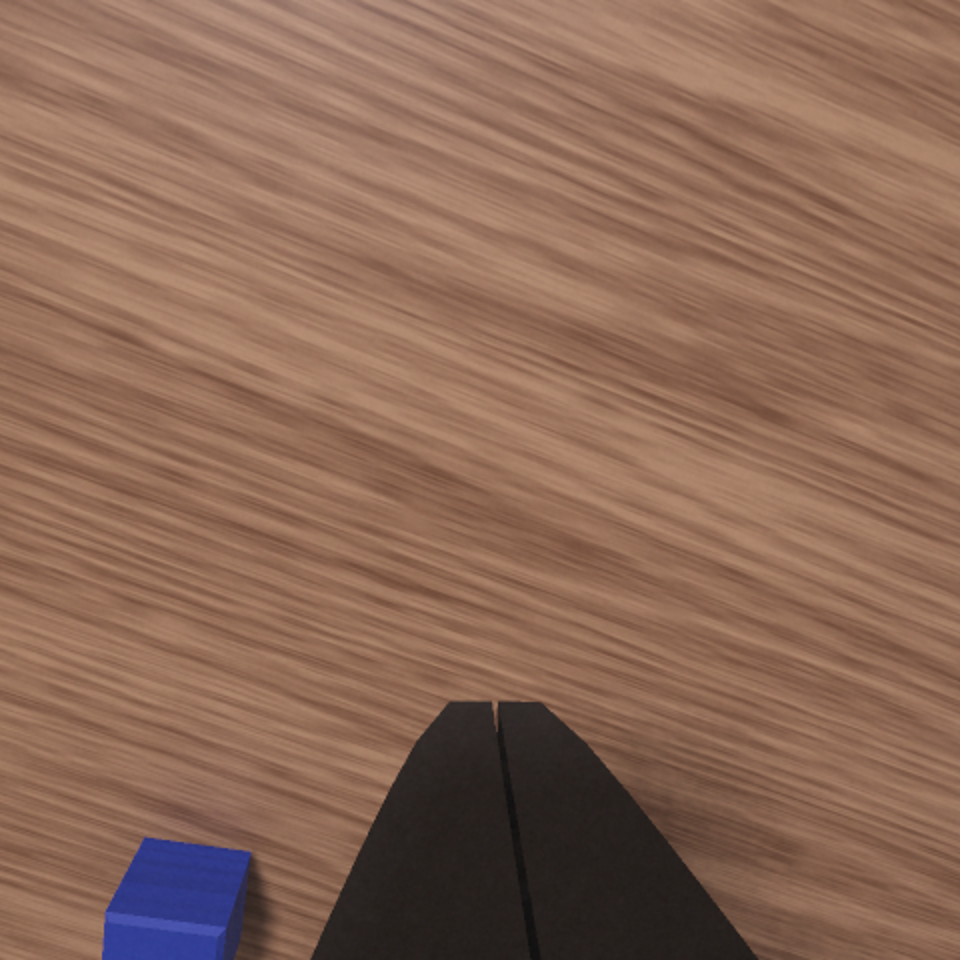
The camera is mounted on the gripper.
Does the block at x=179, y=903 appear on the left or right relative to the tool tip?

Left

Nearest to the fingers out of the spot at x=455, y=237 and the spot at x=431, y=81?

The spot at x=455, y=237

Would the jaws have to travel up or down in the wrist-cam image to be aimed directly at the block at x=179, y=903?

Down

